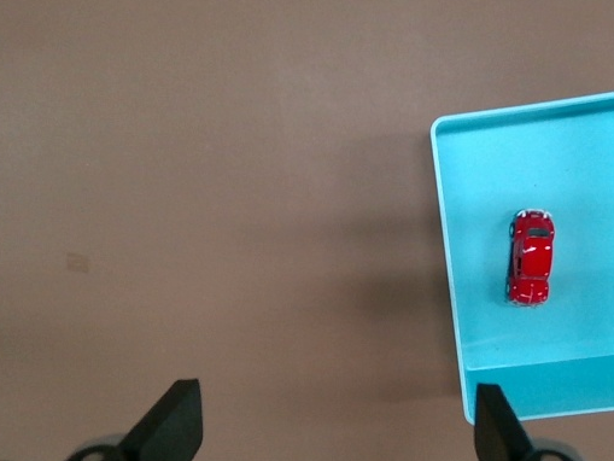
I need to know whether the toy at (x=528, y=258) is less than 20 cm from the hand's fingertips.
no

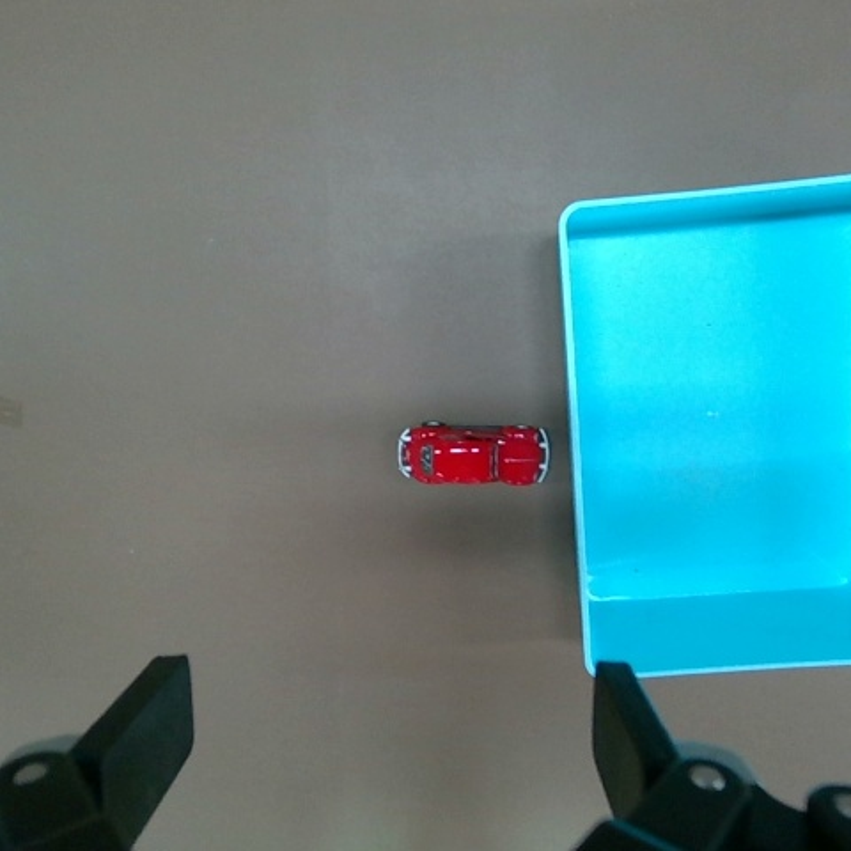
I need to know whether the toy at (x=474, y=454) is less than 60 cm from the hand's fingertips.
yes

